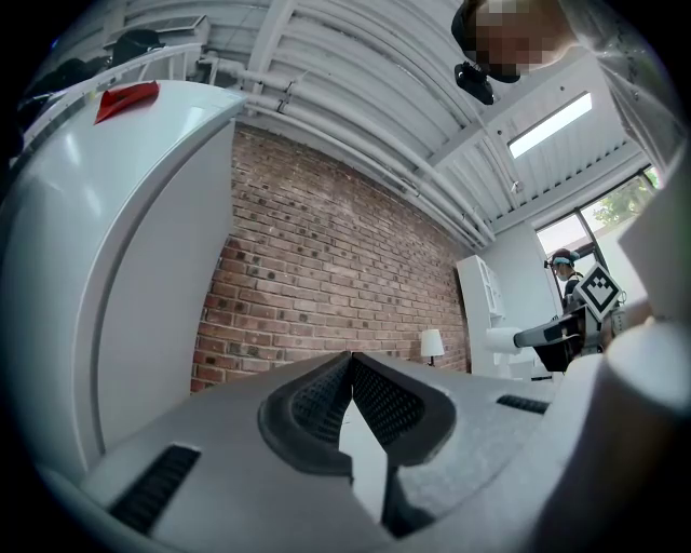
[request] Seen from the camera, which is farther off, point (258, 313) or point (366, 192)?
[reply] Point (366, 192)
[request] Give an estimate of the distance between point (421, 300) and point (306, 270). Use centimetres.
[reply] 94.6 cm
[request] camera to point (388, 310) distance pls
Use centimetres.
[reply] 103.2 cm
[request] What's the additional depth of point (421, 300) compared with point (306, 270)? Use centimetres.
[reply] 42.1 cm
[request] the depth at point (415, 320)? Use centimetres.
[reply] 113.8 cm
